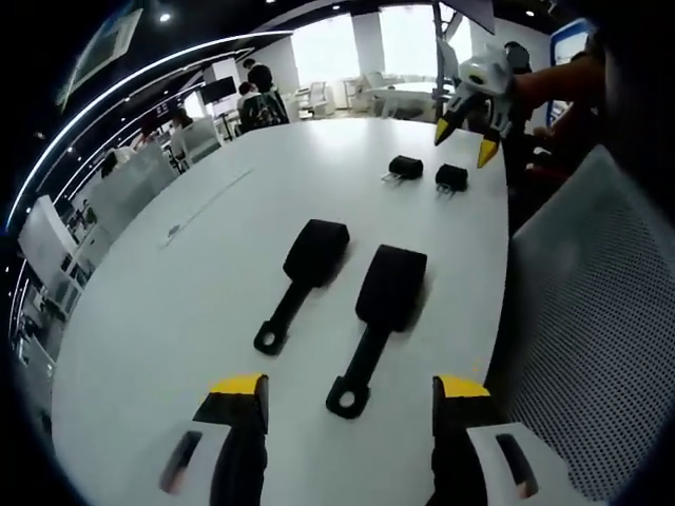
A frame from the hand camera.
lens-to-point at x=454, y=225 distance - 25.9 cm
the point at x=203, y=383 depth value - 17.7 cm
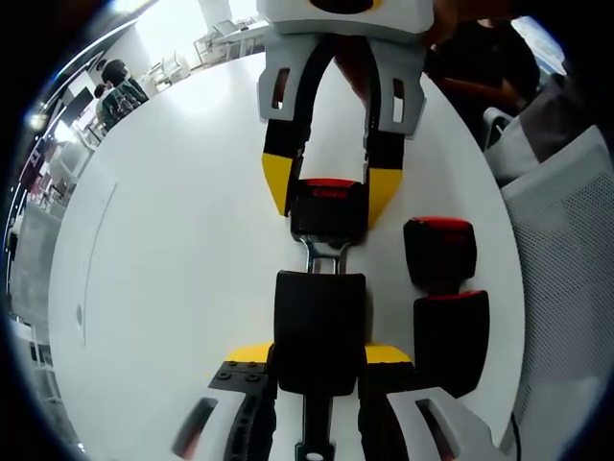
lens-to-point at x=328, y=105 distance - 20.7 cm
the point at x=213, y=303 depth value - 13.8 cm
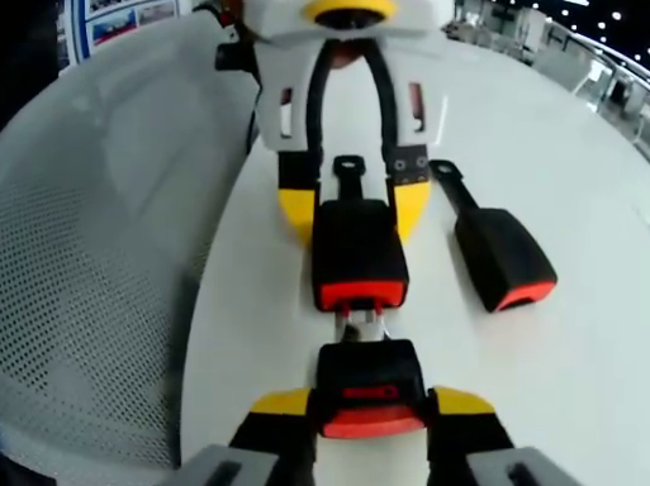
lens-to-point at x=228, y=363 distance - 13.6 cm
the point at x=427, y=342 depth value - 13.6 cm
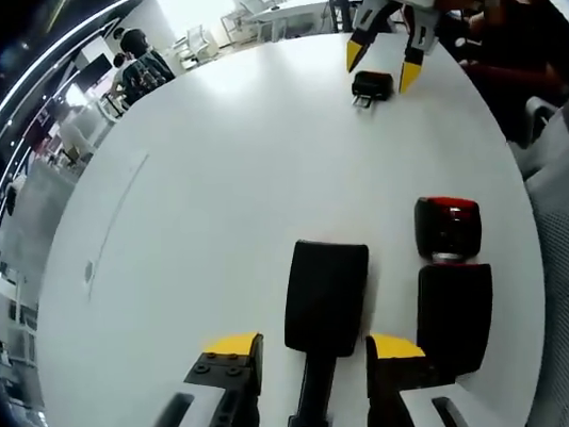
lens-to-point at x=343, y=84 distance - 28.8 cm
the point at x=175, y=337 depth value - 17.4 cm
